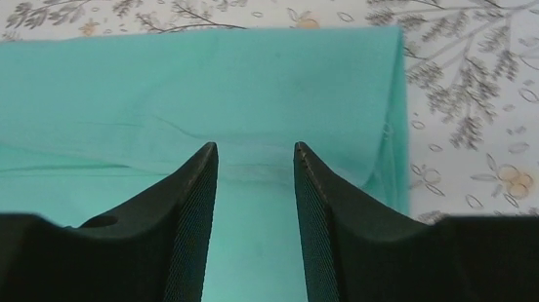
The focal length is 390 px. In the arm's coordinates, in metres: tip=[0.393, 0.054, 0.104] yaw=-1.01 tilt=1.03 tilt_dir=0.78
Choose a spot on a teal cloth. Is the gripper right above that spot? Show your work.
Teal cloth: pixel (61, 129)
Spot straight below the gripper: (308, 149)
Offset right in the image ≈ -0.197 m
Offset up in the image ≈ 0.015 m
Image right, in the arm's axes = (cos(yaw), sin(yaw)) = (cos(-1.01), sin(-1.01)) = (0.532, -0.847)
Image up, in the arm's axes = (-sin(yaw), cos(yaw)) = (0.847, 0.532)
Move = offset right × image right + offset up × image up = -0.197 × (0.532, -0.847) + 0.015 × (0.847, 0.532) = (-0.092, 0.175) m
Goal = tip + move = (0.393, 0.054) + (-0.092, 0.175) = (0.301, 0.229) m
Distance to move = √((-0.092)² + 0.175²) = 0.198 m
Lined up (within 0.02 m)? 0.198 ≥ 0.02, so no
